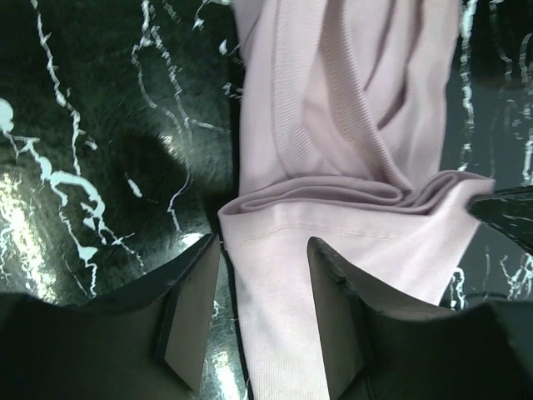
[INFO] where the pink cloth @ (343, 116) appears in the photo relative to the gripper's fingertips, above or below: above
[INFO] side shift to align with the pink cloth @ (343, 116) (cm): right: 5
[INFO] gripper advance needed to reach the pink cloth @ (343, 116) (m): 0.08
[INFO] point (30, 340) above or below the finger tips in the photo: below
